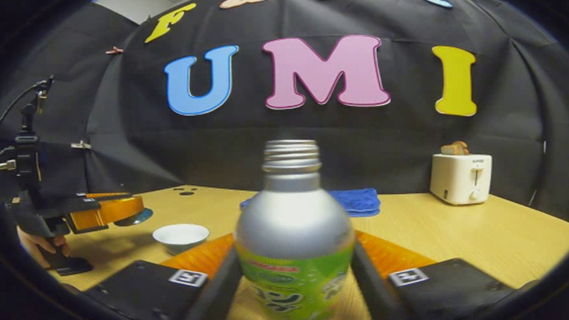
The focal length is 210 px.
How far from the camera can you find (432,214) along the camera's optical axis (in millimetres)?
360

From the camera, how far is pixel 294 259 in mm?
87

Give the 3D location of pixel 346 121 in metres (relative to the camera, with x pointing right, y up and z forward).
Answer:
(0.177, 0.127, 0.562)

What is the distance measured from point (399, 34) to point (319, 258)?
0.692 meters

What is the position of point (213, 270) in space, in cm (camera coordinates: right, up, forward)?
(-4.0, -6.9, 9.4)

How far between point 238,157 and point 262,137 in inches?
4.65

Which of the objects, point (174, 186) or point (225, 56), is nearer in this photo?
point (225, 56)

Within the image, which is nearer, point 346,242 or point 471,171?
point 346,242

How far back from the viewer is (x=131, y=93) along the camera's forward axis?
0.617 m

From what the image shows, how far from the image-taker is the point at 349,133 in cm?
56.8

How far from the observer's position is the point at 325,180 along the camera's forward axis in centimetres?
62.2

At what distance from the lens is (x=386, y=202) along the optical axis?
1.675ft

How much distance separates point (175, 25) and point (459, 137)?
45.01 inches

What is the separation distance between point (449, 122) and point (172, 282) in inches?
27.82

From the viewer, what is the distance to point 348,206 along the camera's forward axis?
462 mm

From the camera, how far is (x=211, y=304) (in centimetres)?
6.4

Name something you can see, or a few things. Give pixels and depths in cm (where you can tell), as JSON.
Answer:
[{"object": "teacup", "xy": [180, 236]}, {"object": "lid", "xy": [139, 217]}, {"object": "green label", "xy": [295, 291], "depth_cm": 9.2}]
